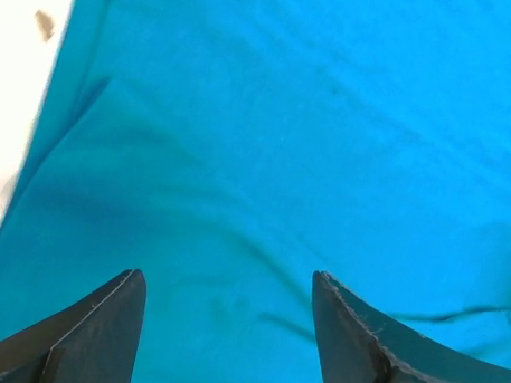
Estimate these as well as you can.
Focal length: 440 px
gap fingertips the teal cloth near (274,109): 11 cm
